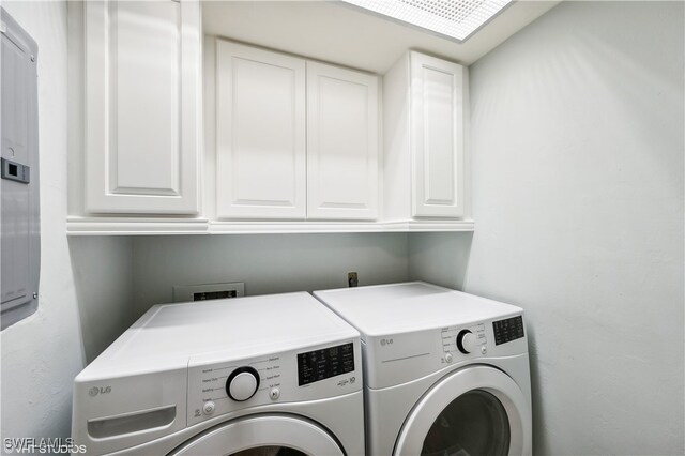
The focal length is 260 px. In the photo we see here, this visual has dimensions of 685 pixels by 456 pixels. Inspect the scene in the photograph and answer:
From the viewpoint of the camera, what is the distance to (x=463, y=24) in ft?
3.56

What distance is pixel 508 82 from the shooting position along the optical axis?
119 cm

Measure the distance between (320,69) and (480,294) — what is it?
1380mm

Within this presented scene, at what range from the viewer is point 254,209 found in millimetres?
1168

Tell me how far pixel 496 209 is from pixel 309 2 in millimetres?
1161

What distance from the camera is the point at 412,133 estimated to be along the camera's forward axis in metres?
1.24

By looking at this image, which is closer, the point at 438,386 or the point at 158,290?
the point at 438,386

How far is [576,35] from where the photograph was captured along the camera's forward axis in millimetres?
952

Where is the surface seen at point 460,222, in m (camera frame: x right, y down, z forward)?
(0.60, -0.03, 1.35)

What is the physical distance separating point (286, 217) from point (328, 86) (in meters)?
0.69

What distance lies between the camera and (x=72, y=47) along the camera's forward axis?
2.58ft

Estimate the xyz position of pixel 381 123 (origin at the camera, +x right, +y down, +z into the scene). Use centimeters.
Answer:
(21, -57, 145)

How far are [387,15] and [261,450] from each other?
1.52m

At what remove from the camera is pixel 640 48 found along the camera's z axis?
2.60 ft

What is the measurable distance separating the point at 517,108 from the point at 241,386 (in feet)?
4.75

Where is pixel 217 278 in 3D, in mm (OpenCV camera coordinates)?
(-642, 262, 1363)

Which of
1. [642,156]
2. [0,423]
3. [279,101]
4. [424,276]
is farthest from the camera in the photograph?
[424,276]

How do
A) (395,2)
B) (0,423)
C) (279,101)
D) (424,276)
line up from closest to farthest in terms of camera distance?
(0,423) < (395,2) < (279,101) < (424,276)

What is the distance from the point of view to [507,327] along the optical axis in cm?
101

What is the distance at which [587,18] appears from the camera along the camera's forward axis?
92 centimetres

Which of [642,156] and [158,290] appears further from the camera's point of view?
[158,290]

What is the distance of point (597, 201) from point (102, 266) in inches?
68.5

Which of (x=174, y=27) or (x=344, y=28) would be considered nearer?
(x=174, y=27)
